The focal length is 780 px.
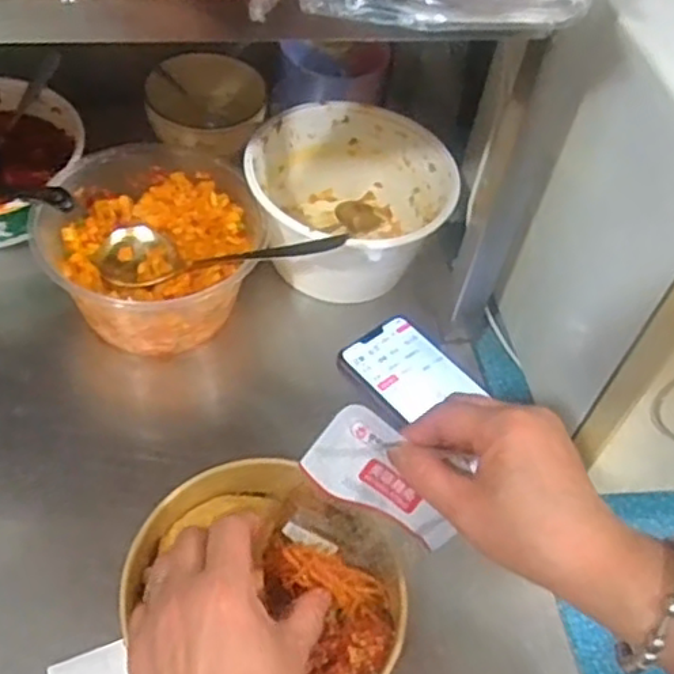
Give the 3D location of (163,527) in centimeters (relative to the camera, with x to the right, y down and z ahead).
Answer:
(-10.4, 11.4, 46.8)

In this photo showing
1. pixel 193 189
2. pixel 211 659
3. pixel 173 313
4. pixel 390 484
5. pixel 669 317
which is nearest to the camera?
pixel 211 659

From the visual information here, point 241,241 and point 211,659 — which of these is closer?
point 211,659

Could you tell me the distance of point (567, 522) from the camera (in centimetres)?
33.4

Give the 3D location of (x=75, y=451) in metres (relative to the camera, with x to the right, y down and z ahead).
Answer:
(-0.189, 0.083, 0.560)

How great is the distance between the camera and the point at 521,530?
338 mm

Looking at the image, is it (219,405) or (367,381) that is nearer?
(367,381)

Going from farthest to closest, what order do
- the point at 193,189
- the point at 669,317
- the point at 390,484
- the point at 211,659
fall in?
the point at 193,189 → the point at 669,317 → the point at 390,484 → the point at 211,659

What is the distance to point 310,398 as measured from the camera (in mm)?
678

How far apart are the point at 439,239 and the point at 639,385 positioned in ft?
0.855

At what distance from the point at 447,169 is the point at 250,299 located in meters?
0.202

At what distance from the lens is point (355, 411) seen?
39.4 cm

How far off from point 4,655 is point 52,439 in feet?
0.494

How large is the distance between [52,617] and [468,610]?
0.866 feet

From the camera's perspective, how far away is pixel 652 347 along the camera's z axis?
47.2cm

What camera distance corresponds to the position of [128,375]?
2.146 feet

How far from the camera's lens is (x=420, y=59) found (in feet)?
2.548

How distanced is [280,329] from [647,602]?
0.416 m

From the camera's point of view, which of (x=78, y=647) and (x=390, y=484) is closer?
(x=390, y=484)

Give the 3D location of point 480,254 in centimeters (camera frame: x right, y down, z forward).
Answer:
(10.8, -6.2, 58.4)

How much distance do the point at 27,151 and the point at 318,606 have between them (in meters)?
0.485

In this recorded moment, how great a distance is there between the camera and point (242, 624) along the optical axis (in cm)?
35.0

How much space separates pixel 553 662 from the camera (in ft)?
1.641
